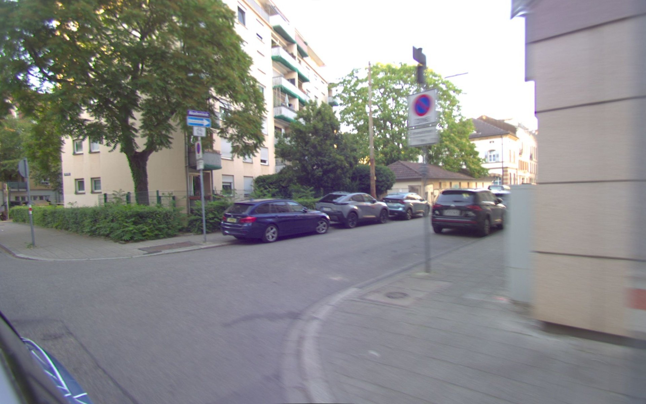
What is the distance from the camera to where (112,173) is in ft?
75.9

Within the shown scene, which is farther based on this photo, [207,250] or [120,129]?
[120,129]

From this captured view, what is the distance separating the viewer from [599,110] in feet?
9.65

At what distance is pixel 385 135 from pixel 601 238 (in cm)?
3800

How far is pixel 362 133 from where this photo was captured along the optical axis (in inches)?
1638

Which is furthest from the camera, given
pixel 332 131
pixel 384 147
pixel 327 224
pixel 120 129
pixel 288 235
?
pixel 384 147

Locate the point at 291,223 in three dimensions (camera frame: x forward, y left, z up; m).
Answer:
(11.90, 0.92, -0.77)

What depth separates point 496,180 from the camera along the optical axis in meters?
53.8

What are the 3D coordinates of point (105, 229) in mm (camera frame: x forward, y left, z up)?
(12317, 7813, -1031)

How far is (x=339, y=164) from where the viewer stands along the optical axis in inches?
789

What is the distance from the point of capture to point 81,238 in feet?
43.4

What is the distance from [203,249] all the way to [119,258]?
230 cm

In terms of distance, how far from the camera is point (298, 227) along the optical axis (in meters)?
12.4

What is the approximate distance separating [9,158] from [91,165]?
82.1 ft

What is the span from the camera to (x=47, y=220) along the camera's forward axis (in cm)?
1939

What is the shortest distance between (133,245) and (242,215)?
12.4 ft

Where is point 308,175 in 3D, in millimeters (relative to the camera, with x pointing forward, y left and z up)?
(22382, 614, 1657)

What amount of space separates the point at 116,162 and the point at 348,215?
17.3 meters

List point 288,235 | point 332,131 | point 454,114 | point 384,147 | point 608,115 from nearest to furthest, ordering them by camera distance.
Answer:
point 608,115
point 454,114
point 288,235
point 332,131
point 384,147

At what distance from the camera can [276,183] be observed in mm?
28142

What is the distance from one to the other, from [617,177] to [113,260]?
10.7 metres

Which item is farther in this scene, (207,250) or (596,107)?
(207,250)

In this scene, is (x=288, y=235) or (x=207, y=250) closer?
(x=207, y=250)
